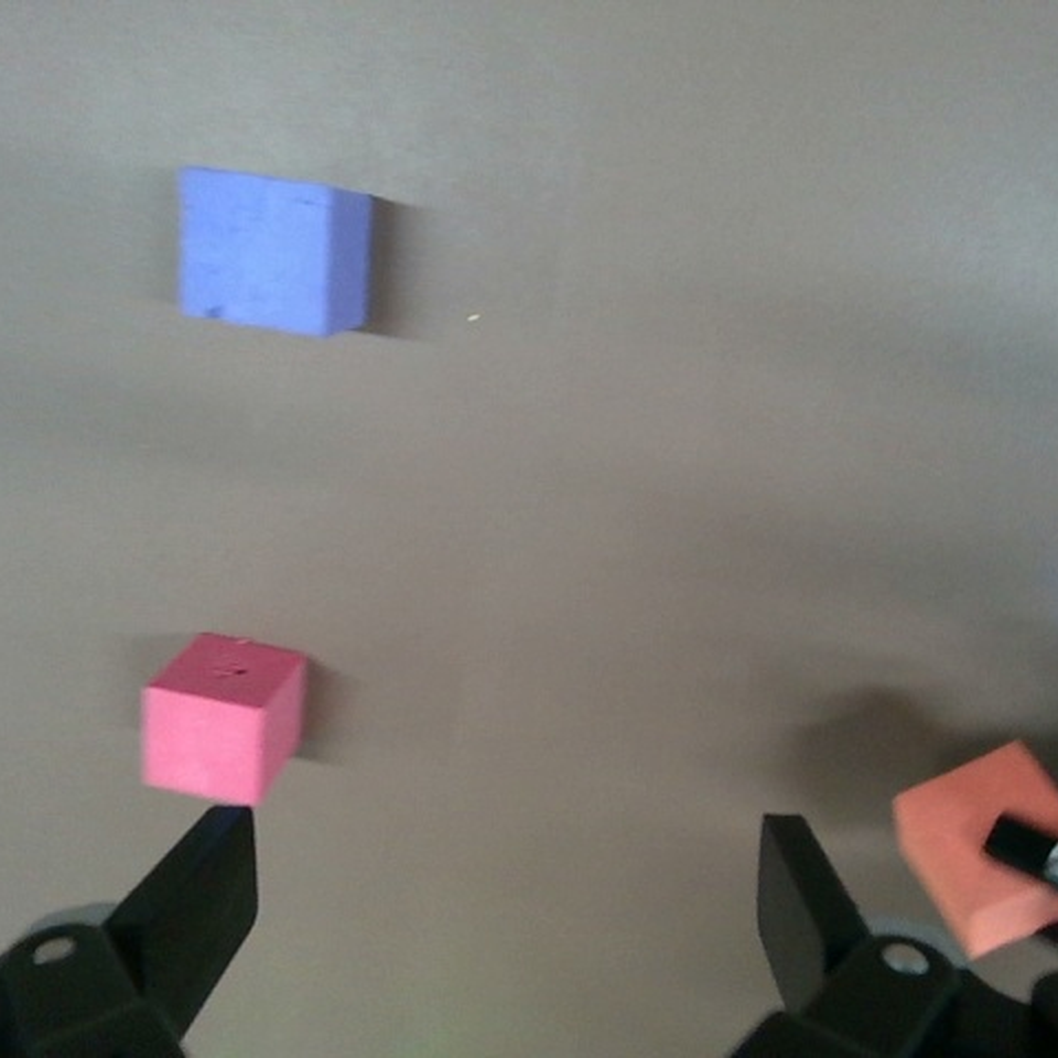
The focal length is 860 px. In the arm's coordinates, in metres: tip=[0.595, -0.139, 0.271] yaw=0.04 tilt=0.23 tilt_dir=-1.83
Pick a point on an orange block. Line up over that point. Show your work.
Orange block: at (973, 843)
Spot straight below the gripper: (577, 495)
Gap right in the image ≈ 0.180 m
Gap up in the image ≈ -0.139 m
Image right, in the arm's axes = (cos(yaw), sin(yaw)) = (cos(0.04), sin(0.04)) = (0.999, 0.040)
Image up, in the arm's axes = (-sin(yaw), cos(yaw)) = (-0.040, 0.999)
Move = gap right × image right + gap up × image up = 0.180 × (0.999, 0.040) + (-0.139) × (-0.040, 0.999) = (0.185, -0.132) m
New position = tip + move = (0.595, -0.139) + (0.185, -0.132) = (0.780, -0.271) m
Length of the move = √(0.185² + (-0.132)²) = 0.227 m
Lined up before the move (within 0.02 m)? 0.227 ≥ 0.02, so no
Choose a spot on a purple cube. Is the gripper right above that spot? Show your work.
Purple cube: at (274, 247)
Spot straight below the gripper: (577, 495)
Gap right in the image ≈ -0.117 m
Gap up in the image ≈ 0.119 m
Image right, in the arm's axes = (cos(yaw), sin(yaw)) = (cos(0.04), sin(0.04)) = (0.999, 0.040)
Image up, in the arm's axes = (-sin(yaw), cos(yaw)) = (-0.040, 0.999)
Move = gap right × image right + gap up × image up = -0.117 × (0.999, 0.040) + 0.119 × (-0.040, 0.999) = (-0.122, 0.114) m
New position = tip + move = (0.595, -0.139) + (-0.122, 0.114) = (0.473, -0.025) m
Length of the move = √((-0.122)² + 0.114²) = 0.167 m
Lined up (within 0.02 m)? 0.167 ≥ 0.02, so no
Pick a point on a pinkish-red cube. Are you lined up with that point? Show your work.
Pinkish-red cube: at (221, 715)
Spot straight below the gripper: (577, 495)
Gap right in the image ≈ -0.174 m
Gap up in the image ≈ -0.097 m
Image right, in the arm's axes = (cos(yaw), sin(yaw)) = (cos(0.04), sin(0.04)) = (0.999, 0.040)
Image up, in the arm's axes = (-sin(yaw), cos(yaw)) = (-0.040, 0.999)
Move = gap right × image right + gap up × image up = -0.174 × (0.999, 0.040) + (-0.097) × (-0.040, 0.999) = (-0.170, -0.104) m
New position = tip + move = (0.595, -0.139) + (-0.170, -0.104) = (0.425, -0.243) m
Length of the move = √((-0.170)² + (-0.104)²) = 0.199 m
Lined up (within 0.02 m)? 0.199 ≥ 0.02, so no
